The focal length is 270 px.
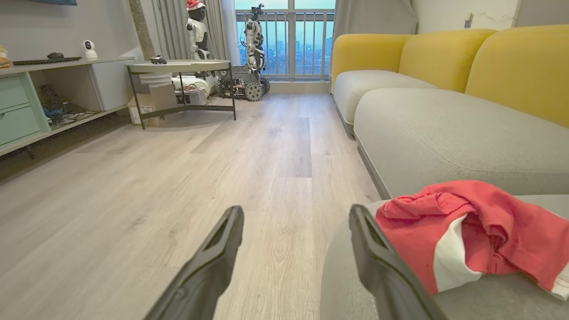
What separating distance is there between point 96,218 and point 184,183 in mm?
365

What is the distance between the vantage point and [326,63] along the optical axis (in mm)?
3678

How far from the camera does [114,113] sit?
2462 millimetres

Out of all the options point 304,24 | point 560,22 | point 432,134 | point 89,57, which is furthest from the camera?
point 304,24

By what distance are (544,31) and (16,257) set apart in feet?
6.82

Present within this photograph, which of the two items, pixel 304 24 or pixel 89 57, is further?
pixel 304 24

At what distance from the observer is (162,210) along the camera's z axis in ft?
3.52

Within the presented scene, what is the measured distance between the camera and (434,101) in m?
1.10

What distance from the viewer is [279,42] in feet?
12.07

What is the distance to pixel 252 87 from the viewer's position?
309.0 cm

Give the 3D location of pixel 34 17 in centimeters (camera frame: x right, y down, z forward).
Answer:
(-162.4, -92.6, 177.0)

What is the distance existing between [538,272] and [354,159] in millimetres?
1284

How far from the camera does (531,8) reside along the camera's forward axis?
1.36 meters

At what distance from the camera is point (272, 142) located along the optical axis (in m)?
1.80

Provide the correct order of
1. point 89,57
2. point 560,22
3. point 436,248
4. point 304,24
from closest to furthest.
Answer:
point 436,248
point 560,22
point 89,57
point 304,24

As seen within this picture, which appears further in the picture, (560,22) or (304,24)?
(304,24)

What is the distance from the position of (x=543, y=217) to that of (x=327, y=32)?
3753 mm

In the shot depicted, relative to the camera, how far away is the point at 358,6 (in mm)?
3122

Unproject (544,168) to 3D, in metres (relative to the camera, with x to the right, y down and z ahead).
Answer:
(0.566, 0.017, 0.554)

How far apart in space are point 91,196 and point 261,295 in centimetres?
95.1

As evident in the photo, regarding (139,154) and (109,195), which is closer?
(109,195)

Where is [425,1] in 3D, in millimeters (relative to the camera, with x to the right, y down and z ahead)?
(1428, -1601, 2712)

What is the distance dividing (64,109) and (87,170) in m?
0.64
